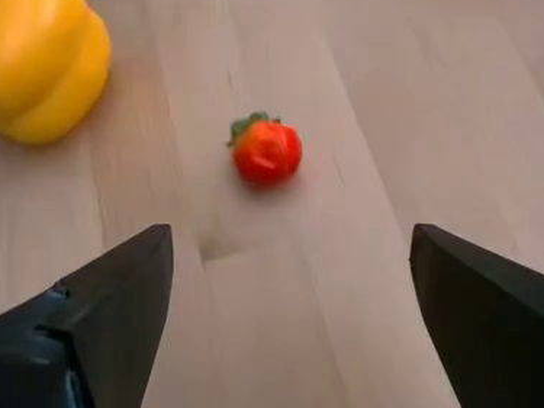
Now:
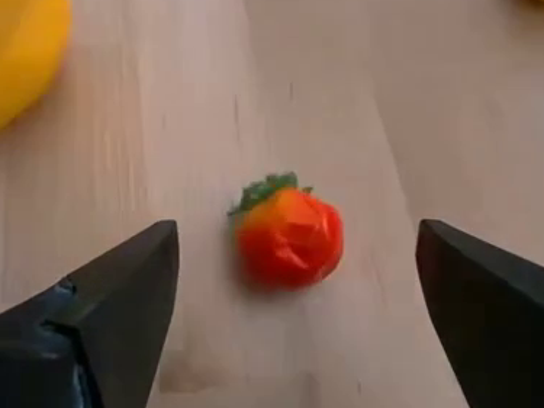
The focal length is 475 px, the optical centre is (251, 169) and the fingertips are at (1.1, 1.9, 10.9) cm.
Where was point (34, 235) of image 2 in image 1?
[113, 183]
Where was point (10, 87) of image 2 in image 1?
[80, 95]
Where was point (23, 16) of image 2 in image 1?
[81, 47]
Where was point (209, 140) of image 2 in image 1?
[212, 101]
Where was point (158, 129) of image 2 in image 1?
[178, 102]
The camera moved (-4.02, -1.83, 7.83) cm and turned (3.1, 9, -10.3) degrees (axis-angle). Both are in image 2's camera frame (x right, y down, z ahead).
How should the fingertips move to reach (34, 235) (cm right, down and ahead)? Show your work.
Same point in image 1: (113, 183)
Lens distortion: small
Without the rotation = (113, 183) rotated by (-3.1, -9, 10.3) degrees = (25, 177)
Disparity in y = 177 - 235 = -58 px
Pixels from centre = 177 - 169 = 8 px
Depth = (focal length * move down - pixels from centre * move ahead) / disparity = (475 * (-1.83) - 8 * 7.83) / (-58) = (-869.25 - 62.64) / (-58) = -931.89 / (-58) = 16.1 cm
Right of the camera = (x - centre x) * depth / focal length = (34 - 251) * 16.1 / 475 = -7.4 cm
Down from the camera = (y - centre y) * depth / focal length = (235 - 169) * 16.1 / 475 = 2.2 cm
Offset = (right, down, depth) - fingertips = (-7.4, 2.2, 16.1) - (1.1, 1.9, 10.9) = (-8.5, 0.3, 5.2) cm
Would the fingertips close on that exact spot? no
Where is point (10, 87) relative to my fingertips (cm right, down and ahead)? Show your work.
Same point in image 1: (80, 95)
Lens distortion: small
Without the rotation = (80, 95) rotated by (-3.1, -9, 10.3) degrees = (8, 79)
Disparity in y = 79 - 87 = -8 px, too small to triangulate
Depth by eye: about 14.2 cm
Right of the camera = (x - centre x) * depth / focal length = (10 - 251) * 14.2 / 475 = -7.2 cm
Down from the camera = (y - centre y) * depth / focal length = (87 - 169) * 14.2 / 475 = -2.5 cm
Offset = (right, down, depth) - fingertips = (-7.2, -2.5, 14.2) - (1.1, 1.9, 10.9) = (-8.3, -4.4, 3.3) cm
Would the fingertips close on that exact spot? no
